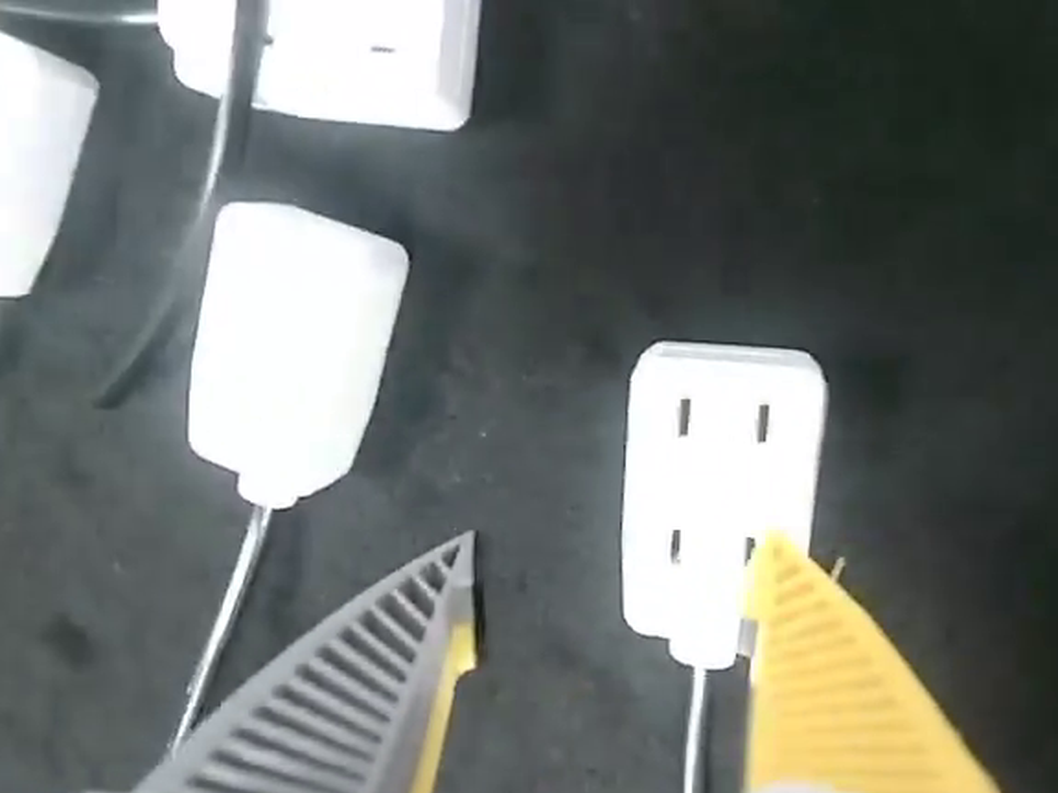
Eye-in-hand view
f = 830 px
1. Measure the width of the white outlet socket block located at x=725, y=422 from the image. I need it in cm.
2.9 cm
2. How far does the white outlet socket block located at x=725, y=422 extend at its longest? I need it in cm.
5.5 cm
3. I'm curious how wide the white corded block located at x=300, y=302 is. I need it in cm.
3.4 cm
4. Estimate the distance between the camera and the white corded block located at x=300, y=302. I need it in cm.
14.8 cm
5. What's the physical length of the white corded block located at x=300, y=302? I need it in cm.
5.8 cm
